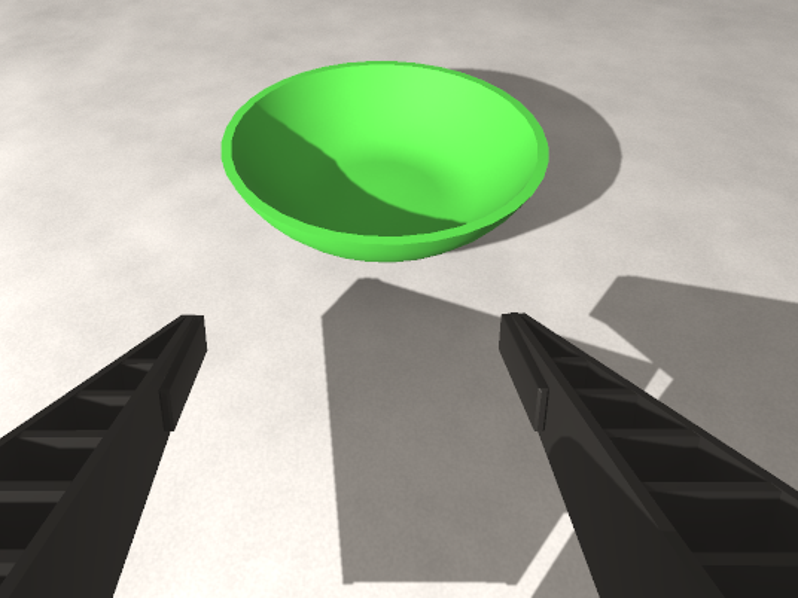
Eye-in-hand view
In the eye-in-hand camera, the up/down gap between the gripper's aim and the bowl near (384,158) is 0.6in up.
From the fingertips, the distance to the surface at (45,149) comes to 6.4in.
The surface at (789,286) lies roughly 5.2in from the fingertips.
Ignoring sideways offset, the bowl near (384,158) is ahead of the fingertips along the approach axis by 3.9in.
